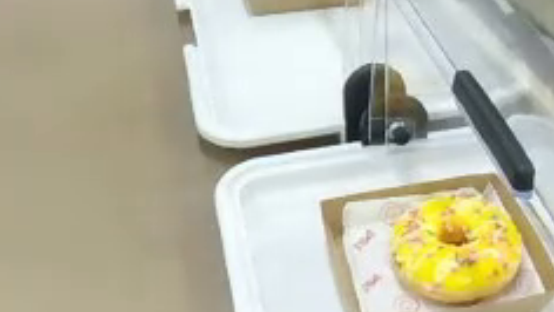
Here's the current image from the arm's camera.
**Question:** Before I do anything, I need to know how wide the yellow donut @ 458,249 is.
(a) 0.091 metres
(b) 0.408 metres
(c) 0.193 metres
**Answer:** a

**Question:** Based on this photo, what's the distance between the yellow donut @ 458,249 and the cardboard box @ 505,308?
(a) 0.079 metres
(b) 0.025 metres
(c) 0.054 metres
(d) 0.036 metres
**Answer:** c

